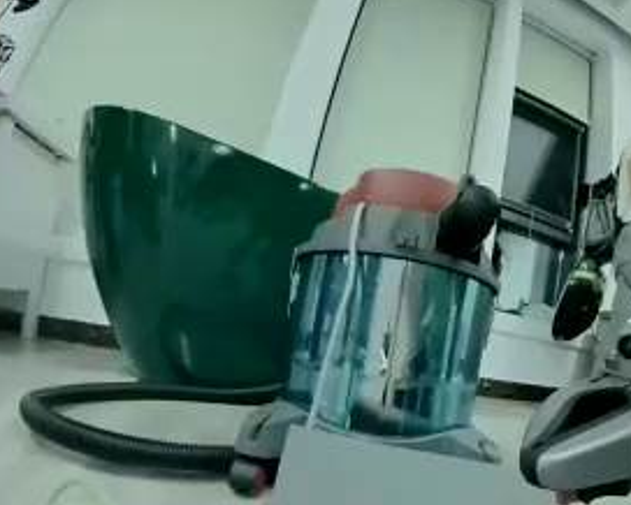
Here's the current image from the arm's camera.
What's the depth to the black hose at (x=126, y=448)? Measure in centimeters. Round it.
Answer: 38 cm.
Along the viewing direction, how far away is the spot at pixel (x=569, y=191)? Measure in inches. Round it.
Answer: 77 in.
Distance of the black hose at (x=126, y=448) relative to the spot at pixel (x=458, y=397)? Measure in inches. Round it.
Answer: 17 in.
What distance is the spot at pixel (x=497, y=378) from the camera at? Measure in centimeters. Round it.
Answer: 142 cm.
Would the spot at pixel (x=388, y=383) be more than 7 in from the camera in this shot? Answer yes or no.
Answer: Yes.
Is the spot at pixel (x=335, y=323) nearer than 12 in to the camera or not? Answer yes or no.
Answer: No.
